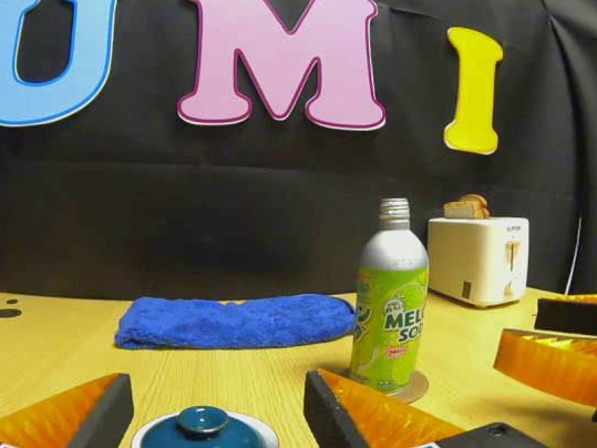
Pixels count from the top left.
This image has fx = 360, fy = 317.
Point to the bottle, then give the depth in mm. (391, 298), 274 mm
Tell me the distance from the viewpoint to pixel (0, 191). Measure in mm. It's about 453 mm away.
Find the dark teal lid. Give the pixel, then the depth in mm. (203, 440), 137 mm
